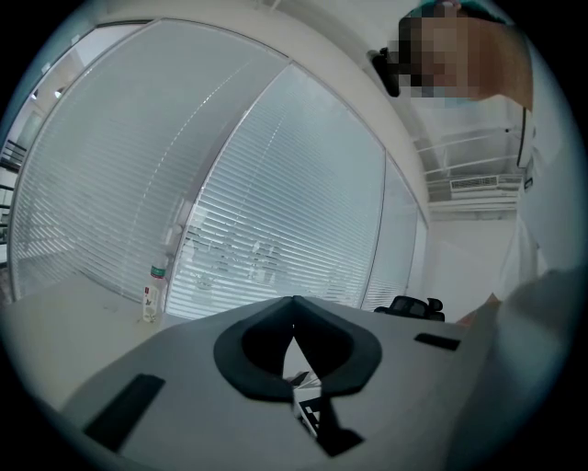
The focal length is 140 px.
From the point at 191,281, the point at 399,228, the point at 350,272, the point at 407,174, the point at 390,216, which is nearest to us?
the point at 191,281

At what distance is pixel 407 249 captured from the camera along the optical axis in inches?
52.55

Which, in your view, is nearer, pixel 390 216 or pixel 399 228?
pixel 390 216

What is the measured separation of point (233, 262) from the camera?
47.0cm

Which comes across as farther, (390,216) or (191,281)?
(390,216)

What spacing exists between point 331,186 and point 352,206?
19.6 cm

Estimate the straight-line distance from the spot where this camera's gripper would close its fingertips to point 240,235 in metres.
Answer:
0.425

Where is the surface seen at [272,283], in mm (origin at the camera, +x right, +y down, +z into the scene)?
(-88, 204, 546)

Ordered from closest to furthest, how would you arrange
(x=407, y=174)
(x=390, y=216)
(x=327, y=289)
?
(x=327, y=289) → (x=390, y=216) → (x=407, y=174)

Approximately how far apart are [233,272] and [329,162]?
0.708 m

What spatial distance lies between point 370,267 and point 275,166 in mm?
895

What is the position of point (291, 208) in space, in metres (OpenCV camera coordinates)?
(-0.010, -0.110, 0.585)

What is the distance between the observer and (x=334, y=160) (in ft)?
2.347

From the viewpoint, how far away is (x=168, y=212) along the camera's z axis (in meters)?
0.354

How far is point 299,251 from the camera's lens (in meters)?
0.606

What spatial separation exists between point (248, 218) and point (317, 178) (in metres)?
0.389

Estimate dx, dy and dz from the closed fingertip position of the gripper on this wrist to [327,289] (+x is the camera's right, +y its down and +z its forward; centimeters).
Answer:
(17.1, 24.1, 58.9)

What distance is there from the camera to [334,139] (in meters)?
0.720

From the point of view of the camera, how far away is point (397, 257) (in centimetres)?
116.2

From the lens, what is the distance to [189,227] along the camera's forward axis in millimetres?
392

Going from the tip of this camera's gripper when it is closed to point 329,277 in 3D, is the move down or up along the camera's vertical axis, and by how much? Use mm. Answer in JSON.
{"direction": "down", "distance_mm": 175}

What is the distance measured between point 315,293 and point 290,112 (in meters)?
0.928

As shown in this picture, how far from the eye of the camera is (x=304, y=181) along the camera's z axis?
0.615 m

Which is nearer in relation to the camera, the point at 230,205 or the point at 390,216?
the point at 230,205

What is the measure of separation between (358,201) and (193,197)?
0.860 meters

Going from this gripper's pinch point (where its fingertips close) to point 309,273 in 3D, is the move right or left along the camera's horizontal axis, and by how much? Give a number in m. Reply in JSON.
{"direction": "right", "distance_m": 0.063}

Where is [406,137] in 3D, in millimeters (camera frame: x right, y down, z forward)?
(1716, -1475, 1506)
